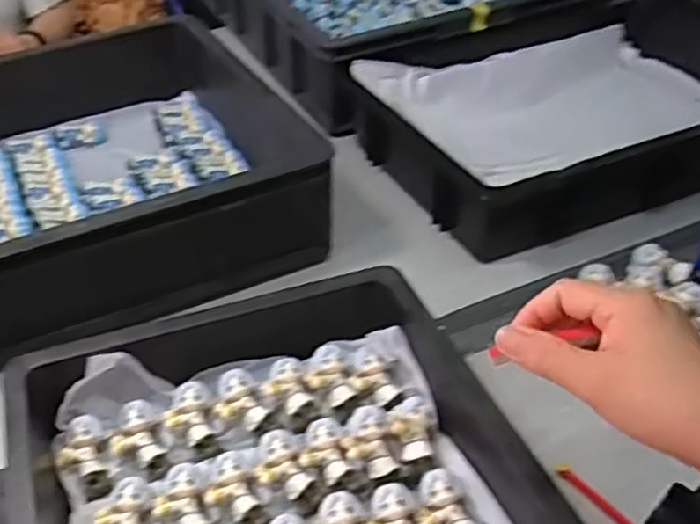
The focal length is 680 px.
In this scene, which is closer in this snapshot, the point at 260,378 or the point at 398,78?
the point at 260,378

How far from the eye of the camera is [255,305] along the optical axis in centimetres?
53.9

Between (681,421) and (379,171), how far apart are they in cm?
54.8

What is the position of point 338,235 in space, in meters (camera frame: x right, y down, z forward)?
(-0.015, -0.024, 0.724)

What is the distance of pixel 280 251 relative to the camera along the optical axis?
27.38 inches

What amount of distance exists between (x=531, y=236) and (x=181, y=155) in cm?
40.0

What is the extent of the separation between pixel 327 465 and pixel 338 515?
45mm

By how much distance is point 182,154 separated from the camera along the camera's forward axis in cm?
80.9

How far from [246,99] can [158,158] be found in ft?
0.426

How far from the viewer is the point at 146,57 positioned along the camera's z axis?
2.975 ft

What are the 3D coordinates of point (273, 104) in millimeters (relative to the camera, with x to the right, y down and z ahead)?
(-82, -156, 724)

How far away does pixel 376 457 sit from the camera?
1.520ft

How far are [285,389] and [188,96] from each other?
0.545 meters

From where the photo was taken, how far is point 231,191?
2.035ft

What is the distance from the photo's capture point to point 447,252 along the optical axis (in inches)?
28.85

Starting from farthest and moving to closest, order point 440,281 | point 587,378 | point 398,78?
point 398,78
point 440,281
point 587,378

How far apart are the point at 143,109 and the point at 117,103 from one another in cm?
5.0

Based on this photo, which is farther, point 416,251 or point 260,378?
point 416,251

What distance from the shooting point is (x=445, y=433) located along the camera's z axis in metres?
0.486

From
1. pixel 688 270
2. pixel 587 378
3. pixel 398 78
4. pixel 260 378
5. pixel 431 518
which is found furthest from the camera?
pixel 398 78

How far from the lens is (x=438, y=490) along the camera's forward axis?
43.6 cm

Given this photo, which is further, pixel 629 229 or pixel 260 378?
pixel 629 229

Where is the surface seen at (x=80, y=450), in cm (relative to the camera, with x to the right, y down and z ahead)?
(-19.4, 13.5, 45.8)
